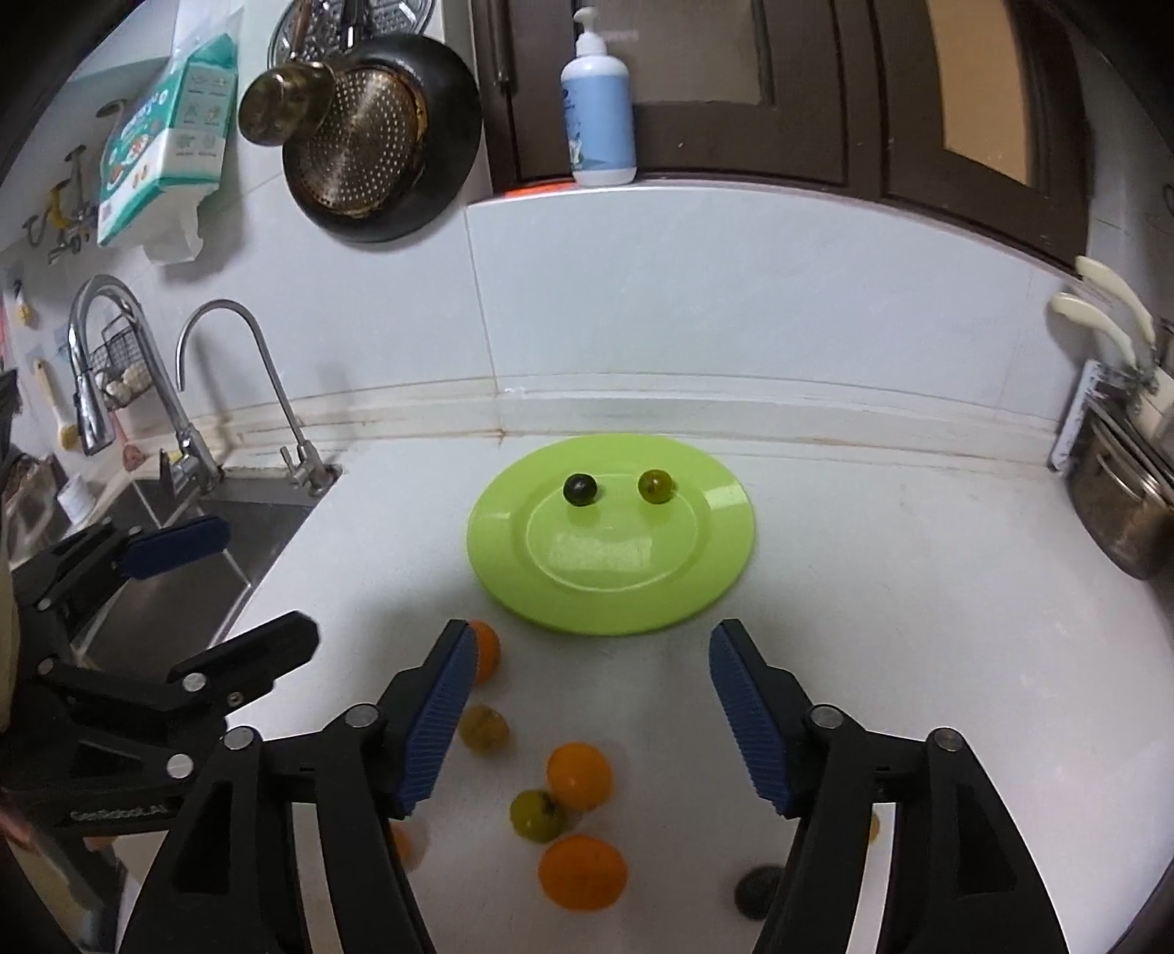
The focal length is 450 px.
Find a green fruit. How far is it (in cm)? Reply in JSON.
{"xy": [536, 816], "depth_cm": 17.7}
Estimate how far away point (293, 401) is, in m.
0.510
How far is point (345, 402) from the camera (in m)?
0.497
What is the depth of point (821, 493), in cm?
37.0
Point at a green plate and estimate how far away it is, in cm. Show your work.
Pixel: (625, 564)
Edges: (467, 534), (753, 534)
Apparent span = 753 - 467 = 286 px
True span ≈ 21.5 cm
Distance = focal length * true span / apparent span = 450 * 21.5 / 286 = 33.8 cm
